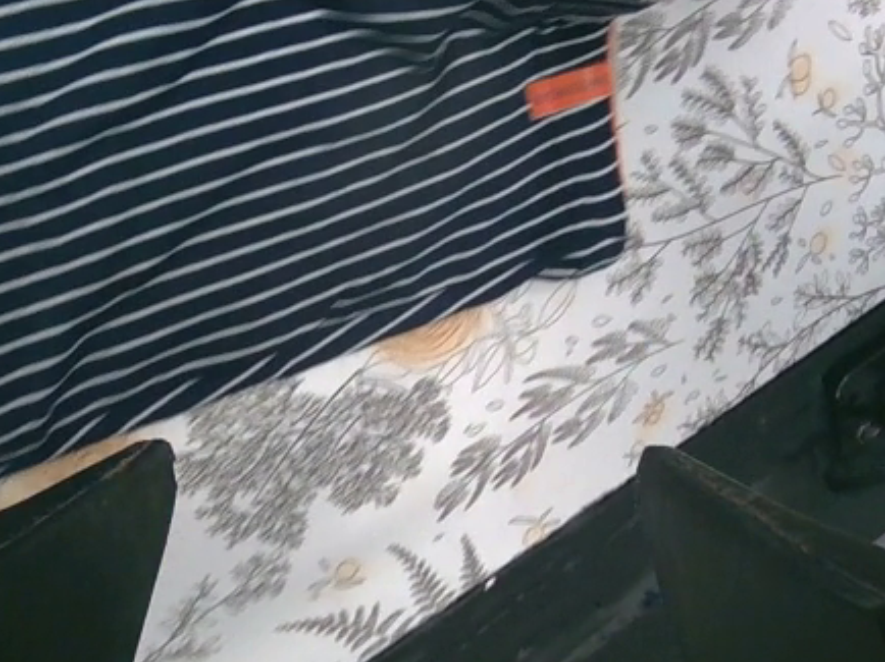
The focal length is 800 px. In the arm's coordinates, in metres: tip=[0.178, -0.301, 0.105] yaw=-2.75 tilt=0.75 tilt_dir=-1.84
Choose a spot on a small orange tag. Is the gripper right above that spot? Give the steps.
Small orange tag: pixel (567, 92)
Spot straight below the gripper: (259, 355)
Offset right in the image ≈ 0.093 m
Offset up in the image ≈ 0.069 m
Image right, in the arm's axes = (cos(yaw), sin(yaw)) = (cos(-2.75), sin(-2.75)) = (-0.924, -0.382)
Image up, in the arm's axes = (-sin(yaw), cos(yaw)) = (0.382, -0.924)
Move = offset right * image right + offset up * image up = 0.093 * (-0.924, -0.382) + 0.069 * (0.382, -0.924) = (-0.060, -0.099) m
Target = tip + move = (0.178, -0.301) + (-0.060, -0.099) = (0.118, -0.400) m
Length of the move = sqrt((-0.060)^2 + (-0.099)^2) = 0.116 m
Lined up (within 0.02 m)? 0.116 >= 0.02, so no
